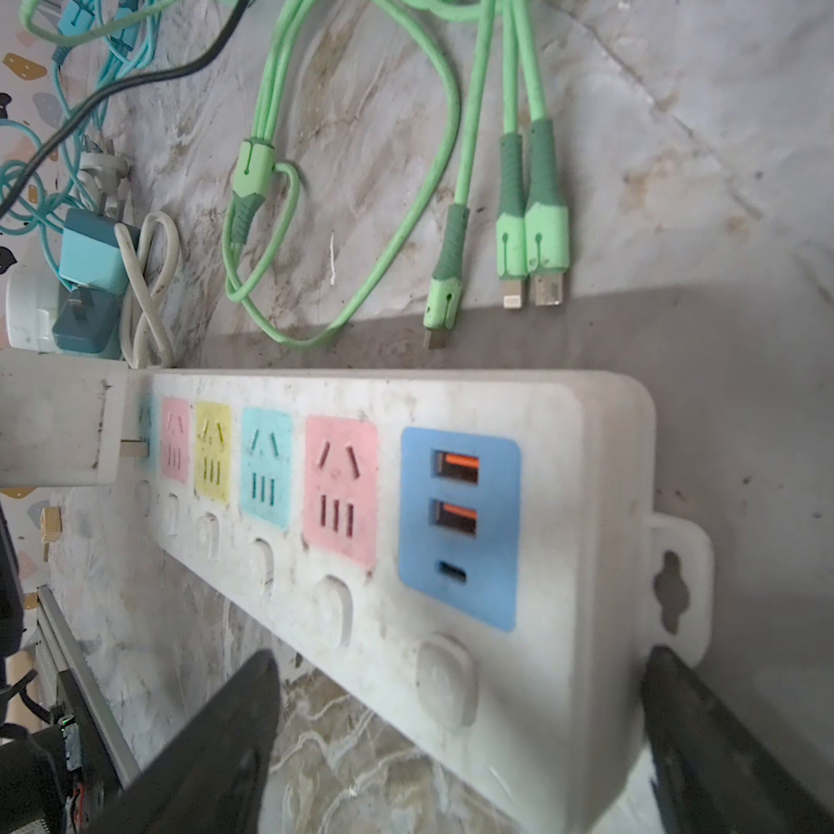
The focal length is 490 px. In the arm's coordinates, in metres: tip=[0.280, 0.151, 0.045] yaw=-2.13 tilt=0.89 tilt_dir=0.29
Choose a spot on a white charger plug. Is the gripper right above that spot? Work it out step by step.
White charger plug: at (35, 424)
Where the gripper would land: (464, 674)
Offset right in the picture ≈ -0.203 m
Offset up in the picture ≈ 0.047 m
Picture right, in the arm's axes = (cos(yaw), sin(yaw)) = (cos(-2.13), sin(-2.13)) = (-0.531, -0.848)
Picture up, in the arm's axes = (-sin(yaw), cos(yaw)) = (0.848, -0.531)
Move = offset right × picture right + offset up × picture up = -0.203 × (-0.531, -0.848) + 0.047 × (0.848, -0.531) = (0.148, 0.147) m
Target = tip + move = (0.280, 0.151) + (0.148, 0.147) = (0.428, 0.298) m
Distance to move = √(0.148² + 0.147²) = 0.209 m
Lined up (within 0.02 m)? 0.209 ≥ 0.02, so no
